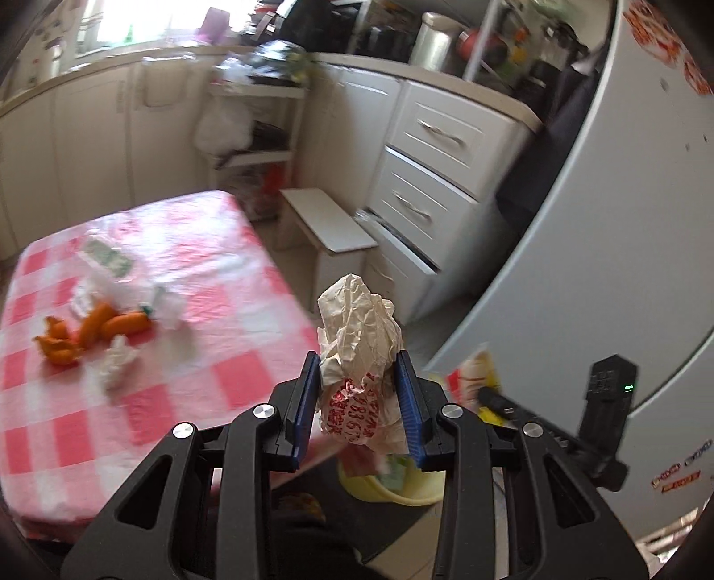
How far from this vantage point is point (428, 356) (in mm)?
881

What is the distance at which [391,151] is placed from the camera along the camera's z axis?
722mm

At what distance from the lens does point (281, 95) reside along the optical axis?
2.606 ft

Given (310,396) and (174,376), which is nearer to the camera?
(310,396)

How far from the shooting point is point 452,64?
683mm

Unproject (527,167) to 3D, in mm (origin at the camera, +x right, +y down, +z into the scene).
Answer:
(400, -282, 500)

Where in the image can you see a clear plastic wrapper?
(105,259)

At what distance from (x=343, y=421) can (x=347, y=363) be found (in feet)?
0.094

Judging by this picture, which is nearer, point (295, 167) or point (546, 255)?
point (546, 255)

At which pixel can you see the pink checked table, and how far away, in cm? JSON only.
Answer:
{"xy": [201, 277], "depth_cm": 33.3}

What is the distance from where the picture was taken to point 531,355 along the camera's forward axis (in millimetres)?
417

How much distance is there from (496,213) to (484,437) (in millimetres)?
744

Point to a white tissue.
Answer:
(116,362)

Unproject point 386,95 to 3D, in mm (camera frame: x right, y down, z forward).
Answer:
(93, -571, 658)

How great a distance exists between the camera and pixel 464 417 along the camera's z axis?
2.95 inches

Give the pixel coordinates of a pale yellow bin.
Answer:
(393, 489)

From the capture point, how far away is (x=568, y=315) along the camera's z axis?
34.8 centimetres

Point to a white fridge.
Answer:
[603, 268]

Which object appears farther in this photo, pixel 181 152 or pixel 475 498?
pixel 181 152

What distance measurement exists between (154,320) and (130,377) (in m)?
0.077

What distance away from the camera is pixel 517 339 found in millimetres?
435

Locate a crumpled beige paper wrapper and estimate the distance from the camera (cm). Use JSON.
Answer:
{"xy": [357, 321], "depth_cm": 11.7}

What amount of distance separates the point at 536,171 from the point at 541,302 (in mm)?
321
